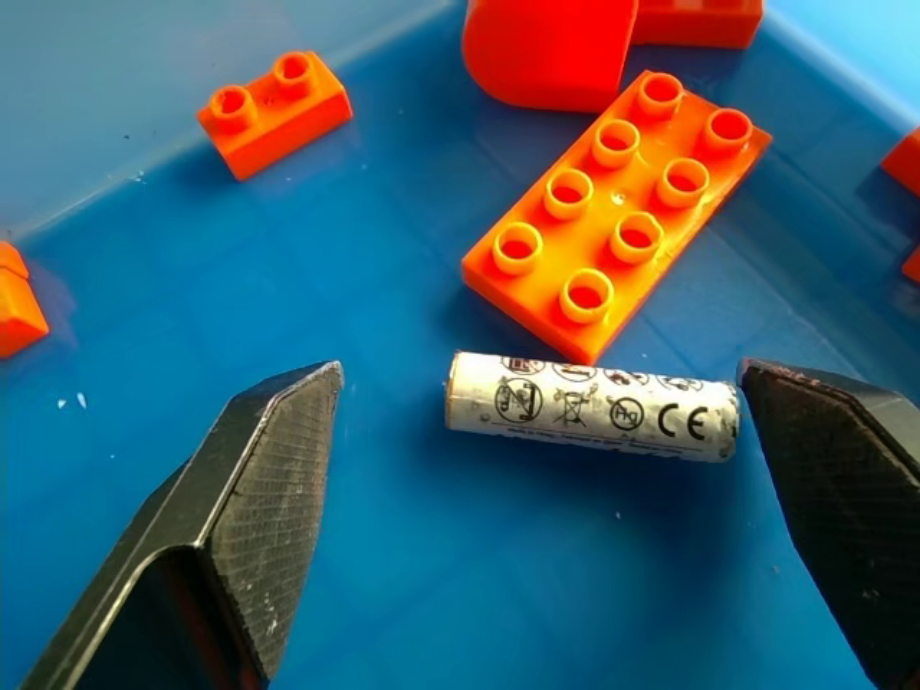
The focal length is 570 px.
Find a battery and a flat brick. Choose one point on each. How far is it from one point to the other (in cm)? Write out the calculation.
Battery: pixel (592, 407), depth ~ 9.4 cm
Flat brick: pixel (618, 209), depth ~ 11.4 cm
Offset across the image ~ 3.9 cm
Depth offset = 11.4 - 9.4 = 2.0 cm
Total distance = sqrt(offset across the image**2 + depth offset**2) = sqrt(3.9**2 + 2.0**2) = 4.4 cm
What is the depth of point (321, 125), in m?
0.138
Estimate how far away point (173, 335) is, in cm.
12.1
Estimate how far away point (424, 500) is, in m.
0.103
